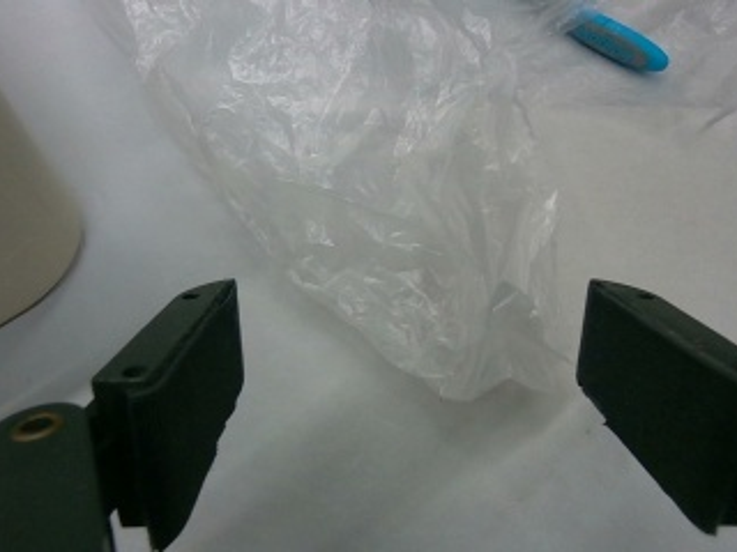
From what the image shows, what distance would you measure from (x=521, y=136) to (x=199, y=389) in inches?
5.90

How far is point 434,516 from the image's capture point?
0.12 meters

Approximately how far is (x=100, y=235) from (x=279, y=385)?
0.266 feet

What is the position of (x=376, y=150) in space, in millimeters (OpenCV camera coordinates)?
(3, -45, 180)

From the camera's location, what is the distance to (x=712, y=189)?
17.2 cm

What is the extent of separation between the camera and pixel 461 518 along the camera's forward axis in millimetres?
119

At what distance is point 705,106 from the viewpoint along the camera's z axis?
0.19m

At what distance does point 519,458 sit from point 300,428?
5.7cm

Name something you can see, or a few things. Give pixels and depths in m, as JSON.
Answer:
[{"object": "plastic bag", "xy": [392, 217], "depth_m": 0.164}]

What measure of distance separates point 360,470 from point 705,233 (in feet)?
0.44

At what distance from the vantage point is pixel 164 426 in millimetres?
67

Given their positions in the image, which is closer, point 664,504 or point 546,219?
point 664,504

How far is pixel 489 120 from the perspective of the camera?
0.610 feet

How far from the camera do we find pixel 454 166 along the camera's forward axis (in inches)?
6.83

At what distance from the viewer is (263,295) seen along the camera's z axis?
0.15m

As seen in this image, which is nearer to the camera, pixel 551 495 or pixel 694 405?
pixel 694 405

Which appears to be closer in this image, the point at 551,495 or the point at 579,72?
the point at 551,495

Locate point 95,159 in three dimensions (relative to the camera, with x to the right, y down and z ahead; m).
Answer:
(-0.099, -0.042, 0.180)
